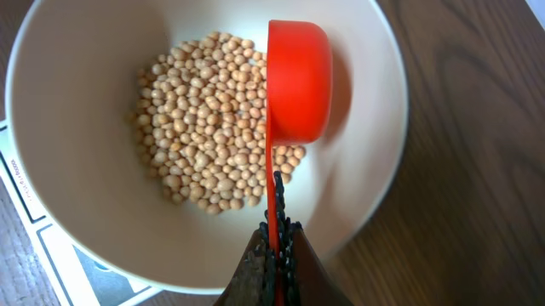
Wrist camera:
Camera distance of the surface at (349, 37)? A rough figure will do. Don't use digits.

Fourteen centimetres

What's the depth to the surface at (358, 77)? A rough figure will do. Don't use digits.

Fifteen centimetres

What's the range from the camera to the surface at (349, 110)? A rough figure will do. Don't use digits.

Sixteen centimetres

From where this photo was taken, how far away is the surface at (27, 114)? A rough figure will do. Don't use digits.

Eleven centimetres

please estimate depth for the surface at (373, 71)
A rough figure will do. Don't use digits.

Fourteen centimetres

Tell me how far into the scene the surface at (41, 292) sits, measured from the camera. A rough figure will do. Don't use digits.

Nineteen centimetres

